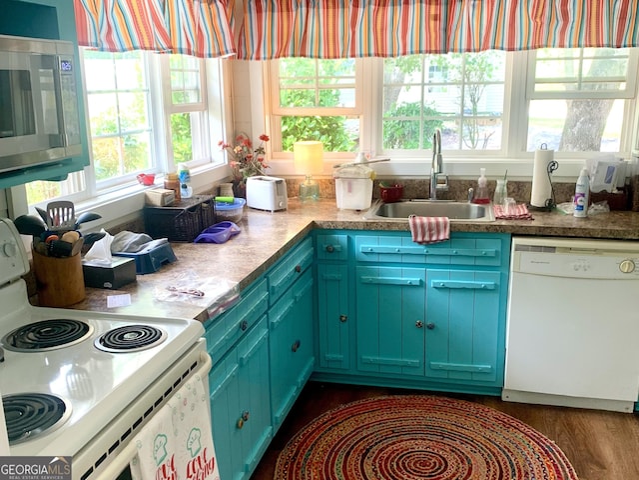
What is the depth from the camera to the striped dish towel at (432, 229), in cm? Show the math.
Opposite edges: (410, 229), (450, 229)
Real size parallel to the image plane ≈ 19.0 cm
Size in pixels = 450 − 410 = 40 px
Focal length ≈ 640 px
Distance = focal length × real size ÷ size in pixels = 640 × 19.0 ÷ 40 = 304.0 cm
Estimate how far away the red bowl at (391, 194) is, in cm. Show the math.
Opposite edges: (380, 193), (403, 193)
Real size parallel to the image plane ≈ 12.8 cm
Size in pixels = 403 − 380 = 23 px
Distance = focal length × real size ÷ size in pixels = 640 × 12.8 ÷ 23 = 356.2 cm
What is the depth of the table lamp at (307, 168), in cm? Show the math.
Opposite edges: (308, 140), (308, 200)
Real size parallel to the image plane ≈ 33.2 cm
Size in pixels = 200 − 140 = 60 px
Distance = focal length × real size ÷ size in pixels = 640 × 33.2 ÷ 60 = 354.1 cm
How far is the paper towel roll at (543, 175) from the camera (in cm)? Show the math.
Opposite edges: (545, 143), (540, 208)
Real size parallel to the image plane ≈ 32.0 cm
Size in pixels = √((545 − 540)² + (208 − 143)²) = 65 px
Distance = focal length × real size ÷ size in pixels = 640 × 32.0 ÷ 65 = 315.1 cm
